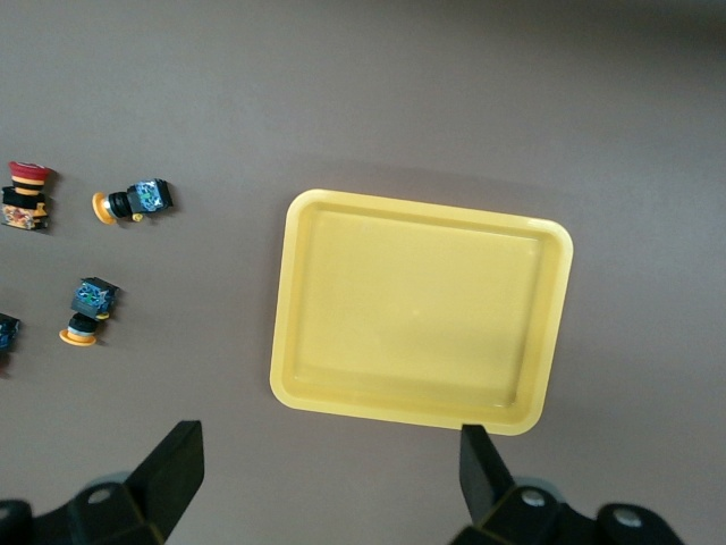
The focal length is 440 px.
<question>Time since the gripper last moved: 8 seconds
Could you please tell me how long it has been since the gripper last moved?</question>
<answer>It has been 8 seconds since the gripper last moved.</answer>
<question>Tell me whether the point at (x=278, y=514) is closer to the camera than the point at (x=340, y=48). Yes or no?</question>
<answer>no</answer>
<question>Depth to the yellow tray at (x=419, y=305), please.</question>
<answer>roughly 54.3 centimetres</answer>
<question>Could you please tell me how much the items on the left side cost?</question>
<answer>I'm sorry, but the price of those items can't be determined from a photo.</answer>
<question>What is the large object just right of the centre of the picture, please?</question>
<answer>A yellow rectangular tray</answer>
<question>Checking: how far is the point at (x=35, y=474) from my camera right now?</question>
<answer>roughly 58.0 centimetres</answer>
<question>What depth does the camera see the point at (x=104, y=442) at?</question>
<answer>roughly 57.3 centimetres</answer>
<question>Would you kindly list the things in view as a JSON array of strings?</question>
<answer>["yellow tray", "small item with a red end and a patterned body", "small item with a blue patterned body and an orange-yellow round end", "another small item with a blue patterned body and an orange-yellow round end", "partly visible small dark and blue item at the left edge", "two black gripper fingers", "grey surface"]</answer>
